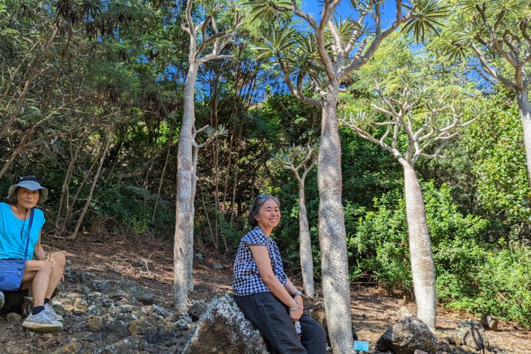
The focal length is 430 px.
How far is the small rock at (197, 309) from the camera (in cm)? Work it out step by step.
Edges: (205, 302), (192, 320)
True size: about 26.1 cm
Size in the image = sqrt((205 - 192)^2 + (320 - 302)^2) = 22 px
Distance from the camera = focal length * true size / size in the image = 430 * 26.1 / 22 = 510.1 cm
